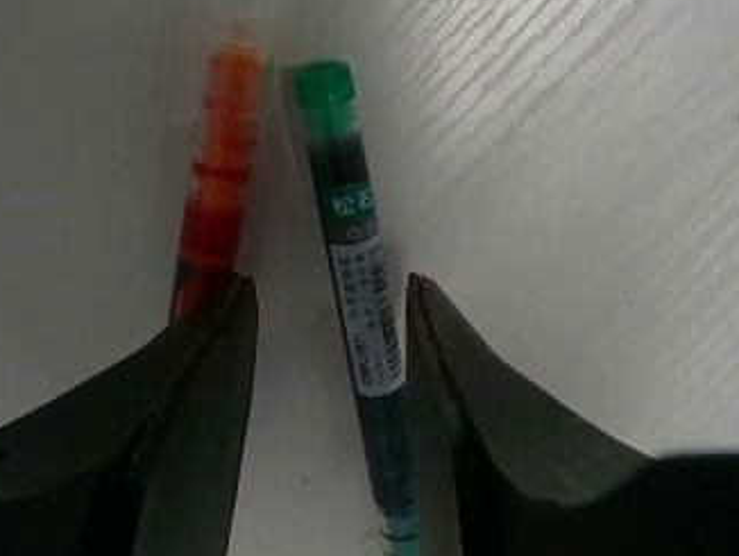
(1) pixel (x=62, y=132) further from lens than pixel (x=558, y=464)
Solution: yes
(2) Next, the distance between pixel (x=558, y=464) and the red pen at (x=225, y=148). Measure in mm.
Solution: 85
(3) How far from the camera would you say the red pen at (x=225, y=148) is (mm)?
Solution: 142
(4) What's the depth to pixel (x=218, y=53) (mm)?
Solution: 138
